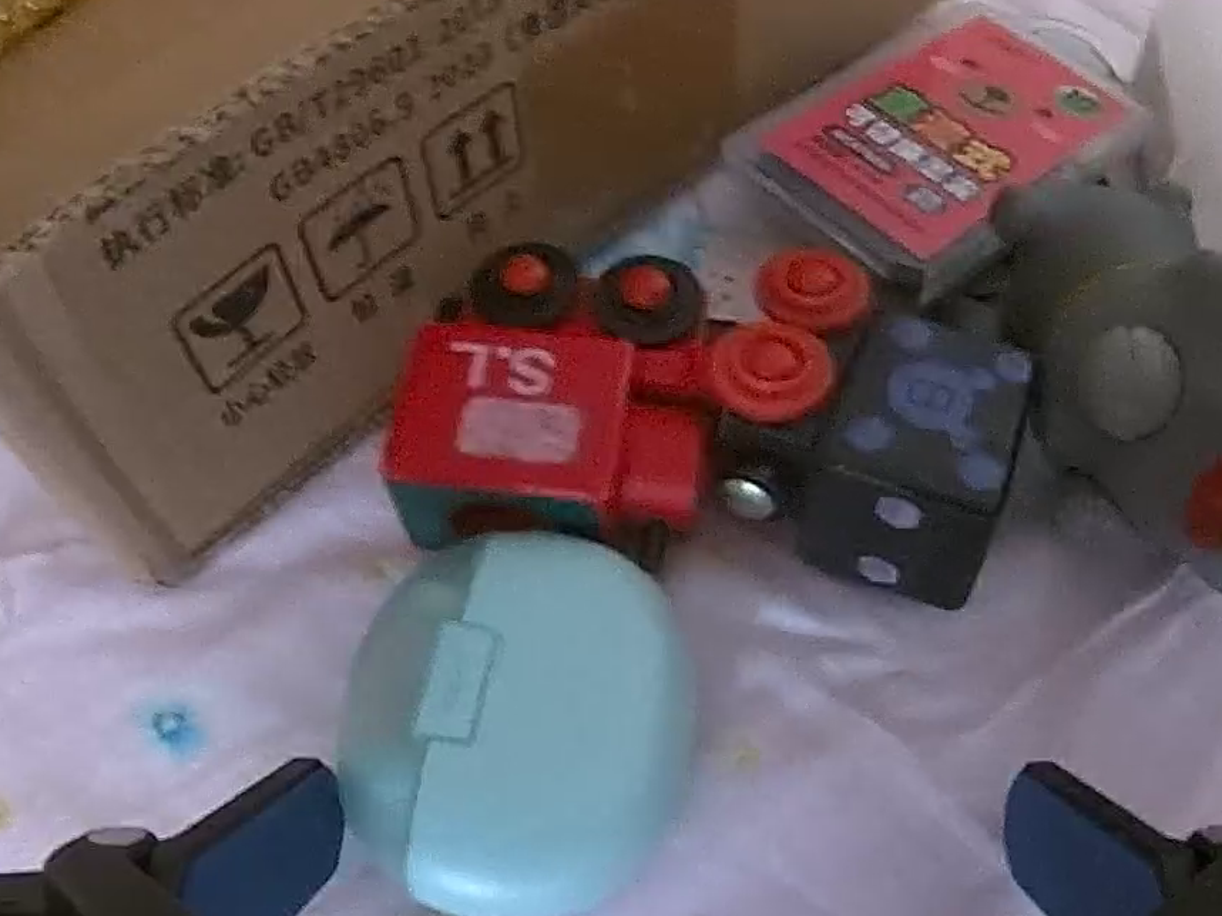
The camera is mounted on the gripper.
Prompt: If the red toy train at pixel x=536, y=419 and the grey toy animal at pixel x=1148, y=362 swapped places, would the red toy train at pixel x=536, y=419 end up farther left in the picture?
A) no B) yes
Response: A) no

Prompt: Suppose a tracker confused the two and placed the grey toy animal at pixel x=1148, y=362 at the dark cube at pixel x=920, y=448's location. In the image, is its error toward the right or left?
A) left B) right
Response: A) left

Prompt: Would someone who claims the pink card box at pixel x=935, y=148 lies right of the image centre be mistaken?
A) no B) yes
Response: A) no

